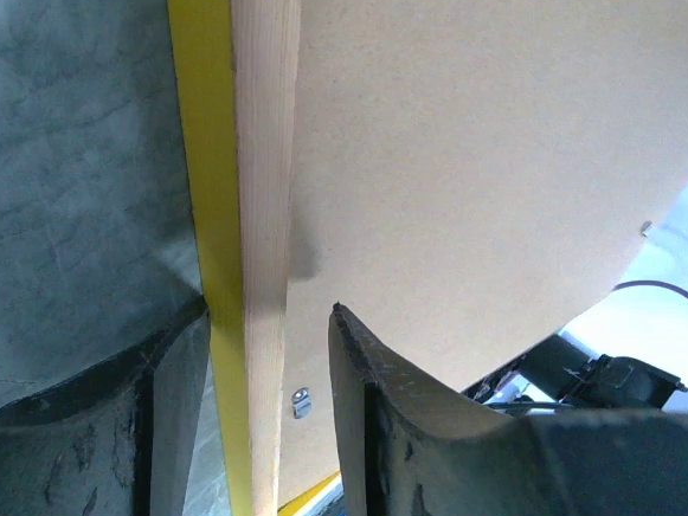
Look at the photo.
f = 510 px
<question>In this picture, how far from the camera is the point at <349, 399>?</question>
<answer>9.0 cm</answer>
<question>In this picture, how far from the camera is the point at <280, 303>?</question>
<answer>14.4 cm</answer>
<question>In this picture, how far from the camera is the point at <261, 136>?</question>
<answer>10.4 cm</answer>
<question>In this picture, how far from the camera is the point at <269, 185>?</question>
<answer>11.4 cm</answer>
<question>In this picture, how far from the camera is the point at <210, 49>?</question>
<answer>8.9 cm</answer>
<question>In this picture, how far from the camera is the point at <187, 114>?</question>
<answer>10.3 cm</answer>
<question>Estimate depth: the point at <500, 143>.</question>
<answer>19.3 cm</answer>
